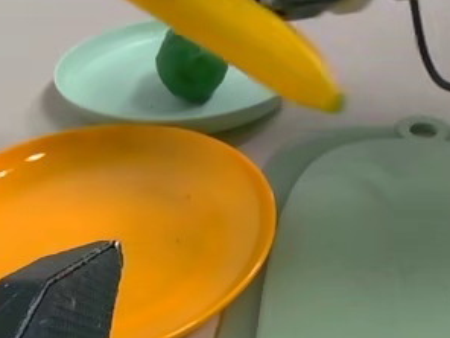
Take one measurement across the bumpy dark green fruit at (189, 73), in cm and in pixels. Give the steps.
Actual span ≈ 5.0 cm
Edges: (156, 53), (216, 89)
Apparent span = √((216 - 156)² + (89 - 53)²) = 70 px
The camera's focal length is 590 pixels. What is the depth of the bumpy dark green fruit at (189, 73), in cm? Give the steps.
Depth = focal length · actual span / apparent span = 590 · 5.0 / 70 = 42.1 cm
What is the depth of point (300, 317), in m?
0.270
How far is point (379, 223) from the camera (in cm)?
32.5
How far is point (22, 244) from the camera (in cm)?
31.8
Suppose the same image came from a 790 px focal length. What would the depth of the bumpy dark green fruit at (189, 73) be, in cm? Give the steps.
Depth = focal length · actual span / apparent span = 790 · 5.0 / 70 = 56.4 cm
